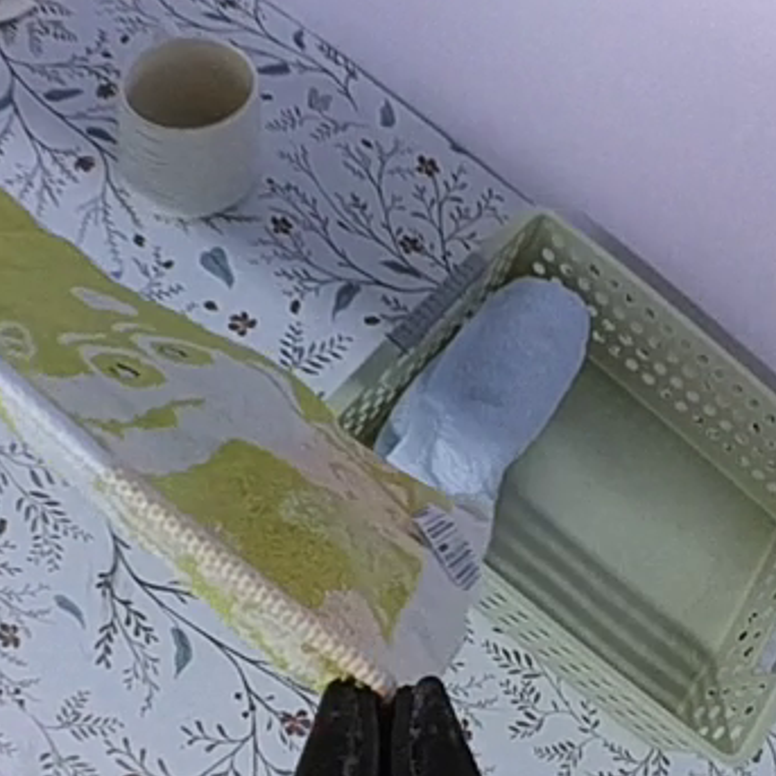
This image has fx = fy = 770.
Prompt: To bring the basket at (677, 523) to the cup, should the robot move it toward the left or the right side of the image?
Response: left

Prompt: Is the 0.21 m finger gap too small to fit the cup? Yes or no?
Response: No

